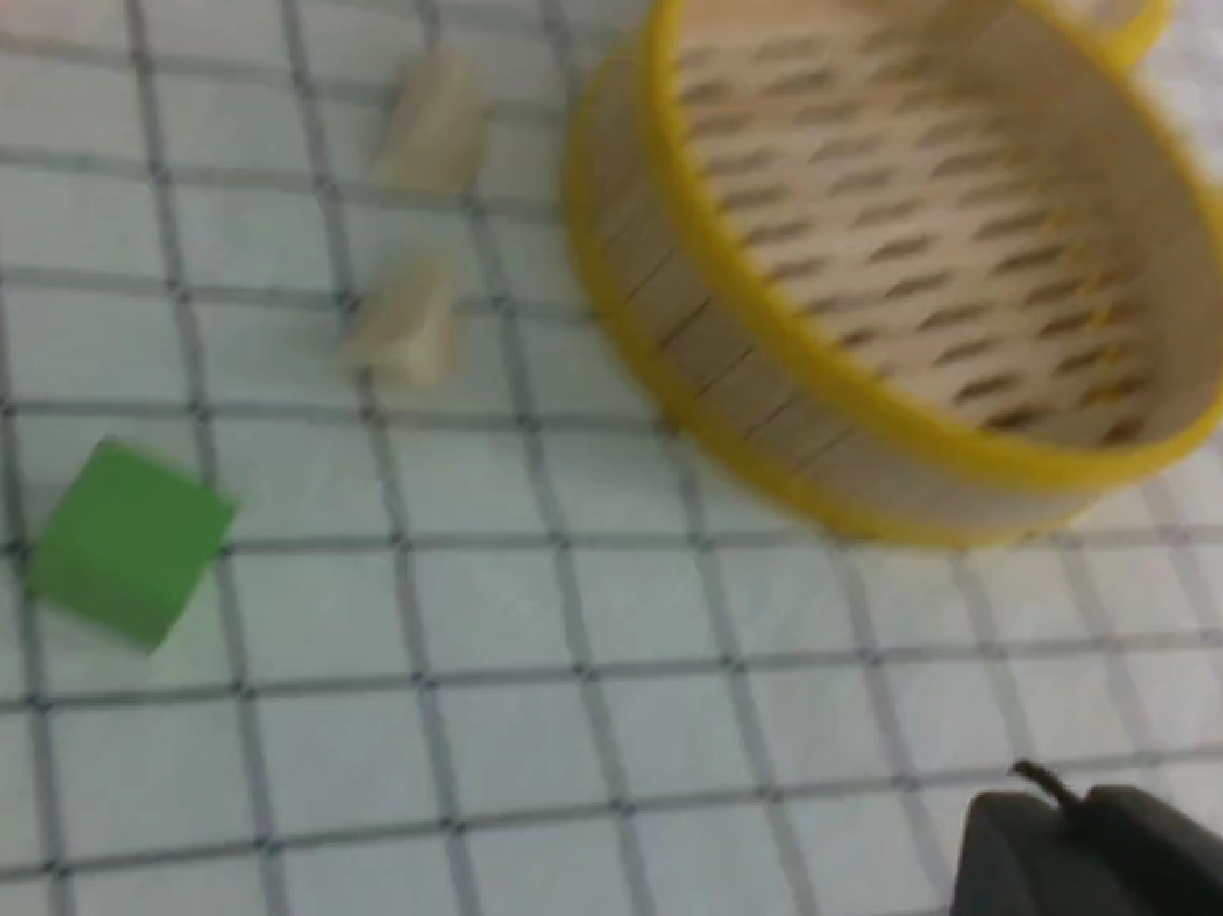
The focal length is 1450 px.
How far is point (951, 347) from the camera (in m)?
0.475
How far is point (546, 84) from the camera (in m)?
0.484
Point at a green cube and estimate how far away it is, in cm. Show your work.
Pixel: (134, 534)
Edges: (57, 508), (200, 579)
Size in pixels = sqrt((200 - 57)^2 + (579 - 508)^2) = 160 px
True size: about 3.5 cm
Distance from the camera = focal length * true size / size in pixels = 1450 * 3.5 / 160 = 31.7 cm
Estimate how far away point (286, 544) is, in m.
0.380
